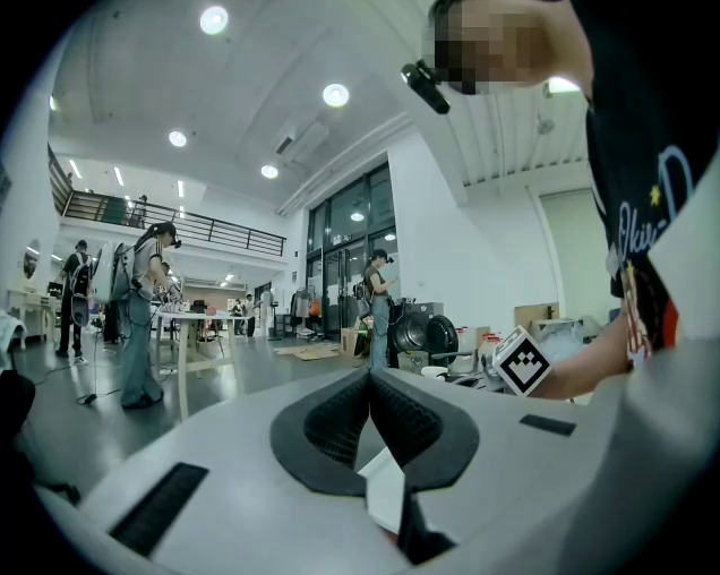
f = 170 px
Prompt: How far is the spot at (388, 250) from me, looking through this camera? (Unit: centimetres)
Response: 355.2 cm

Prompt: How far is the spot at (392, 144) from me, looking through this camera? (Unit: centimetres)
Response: 327.4 cm

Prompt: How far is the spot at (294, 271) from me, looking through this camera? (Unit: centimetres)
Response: 530.6 cm

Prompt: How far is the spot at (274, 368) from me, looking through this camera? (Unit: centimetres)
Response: 216.0 cm

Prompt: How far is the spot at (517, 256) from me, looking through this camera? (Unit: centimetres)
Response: 178.2 cm

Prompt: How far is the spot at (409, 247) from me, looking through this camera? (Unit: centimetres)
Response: 287.4 cm

